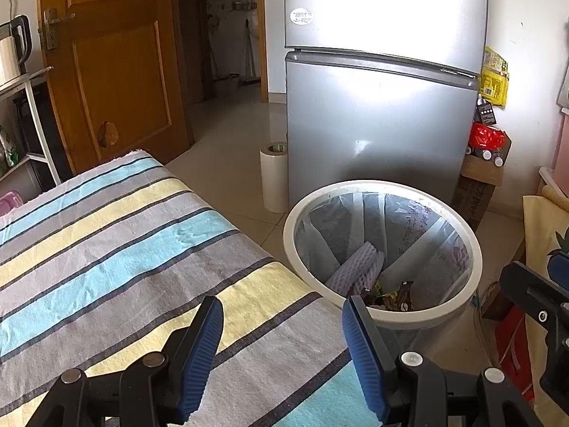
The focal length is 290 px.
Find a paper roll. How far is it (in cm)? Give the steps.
Position in the image: (273, 179)
Edges: (273, 143), (275, 213)
Span in the image = √((275 - 273)² + (213 - 143)²) = 70 px
Actual span ≈ 27.4 cm
Depth = focal length × actual span / span in the image = 290 × 27.4 / 70 = 113.5 cm
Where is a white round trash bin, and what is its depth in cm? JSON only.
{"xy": [472, 243], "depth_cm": 30.6}
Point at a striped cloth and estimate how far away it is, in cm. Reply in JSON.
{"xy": [73, 265], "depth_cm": 23.6}
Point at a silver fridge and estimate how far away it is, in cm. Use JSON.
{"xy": [384, 84], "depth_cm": 58.7}
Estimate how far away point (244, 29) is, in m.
3.115
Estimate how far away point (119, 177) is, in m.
0.377
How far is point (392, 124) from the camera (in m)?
0.637
